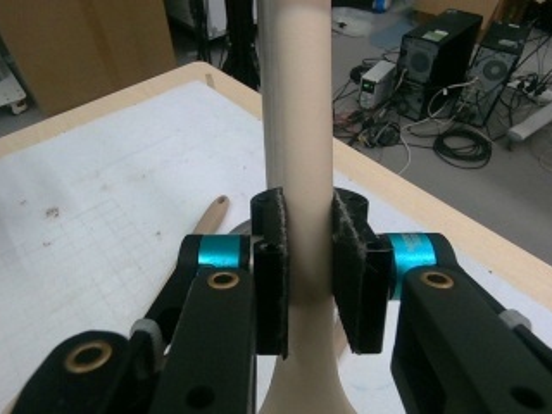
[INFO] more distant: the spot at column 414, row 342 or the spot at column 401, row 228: The spot at column 401, row 228.
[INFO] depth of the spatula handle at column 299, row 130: 9.5 centimetres.
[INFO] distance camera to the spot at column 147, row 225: 46.8 centimetres.
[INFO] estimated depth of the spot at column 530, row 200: 135.0 centimetres.
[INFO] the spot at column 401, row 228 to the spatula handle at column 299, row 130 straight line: 38.8 centimetres.
